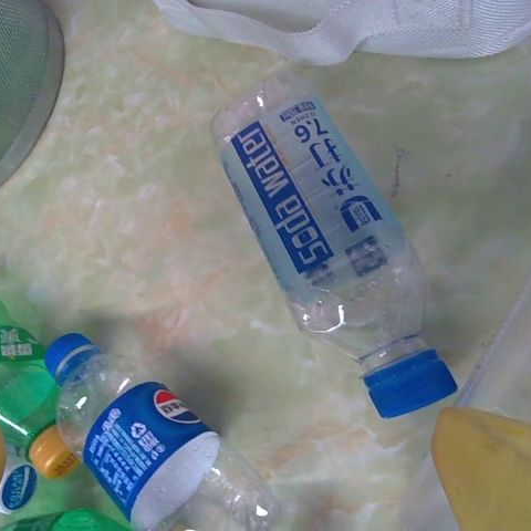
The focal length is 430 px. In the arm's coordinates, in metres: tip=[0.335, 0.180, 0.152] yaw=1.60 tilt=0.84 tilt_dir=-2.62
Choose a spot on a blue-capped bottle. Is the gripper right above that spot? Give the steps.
Blue-capped bottle: at (328, 238)
Where the gripper would land: (351, 407)
Error right in the image ≈ 0.010 m, ignoring height (the point only appears left of the landing spot because of the viewpoint)
Error up in the image ≈ 0.068 m
Image right, in the arm's axes = (cos(yaw), sin(yaw)) = (cos(1.60), sin(1.60)) = (-0.029, 1.000)
Image up, in the arm's axes = (-sin(yaw), cos(yaw)) = (-1.000, -0.029)
Move = error right × image right + error up × image up = 0.010 × (-0.029, 1.000) + 0.068 × (-1.000, -0.029) = (-0.068, 0.008) m
New position = tip + move = (0.335, 0.180) + (-0.068, 0.008) = (0.267, 0.188) m
Length of the move = √((-0.068)² + 0.008²) = 0.068 m
Lined up (within 0.02 m)? 0.068 ≥ 0.02, so no
